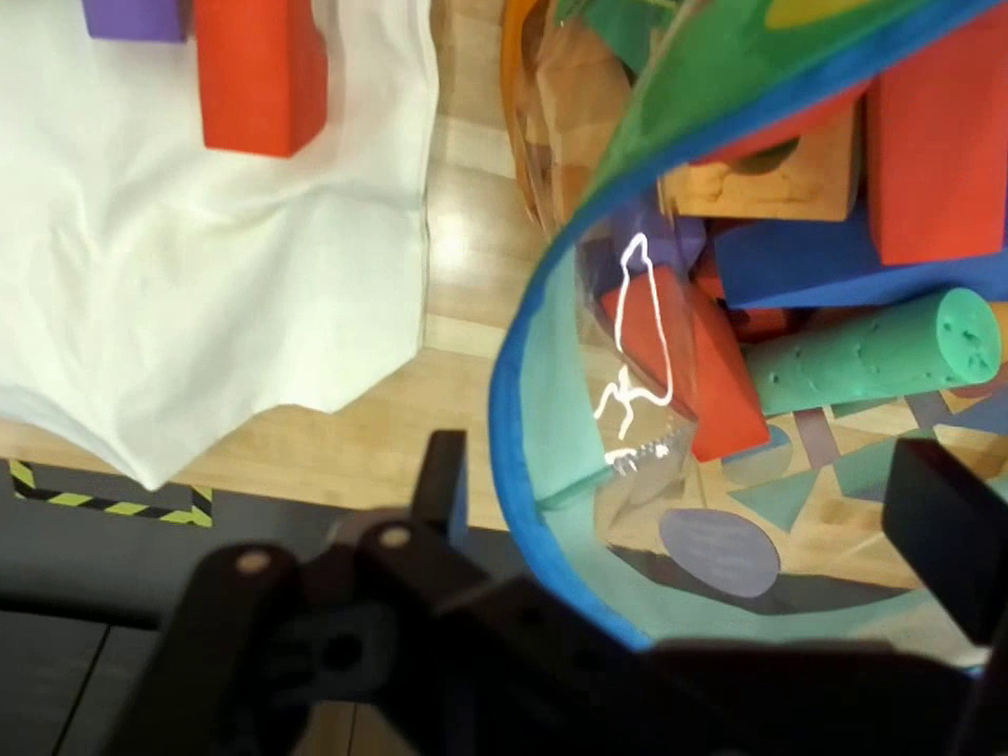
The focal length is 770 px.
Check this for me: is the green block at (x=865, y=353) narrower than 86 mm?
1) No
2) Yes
2
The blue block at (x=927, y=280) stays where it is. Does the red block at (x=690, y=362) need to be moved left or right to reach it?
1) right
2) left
1
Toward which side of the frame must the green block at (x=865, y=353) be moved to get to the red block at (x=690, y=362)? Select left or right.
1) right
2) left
2
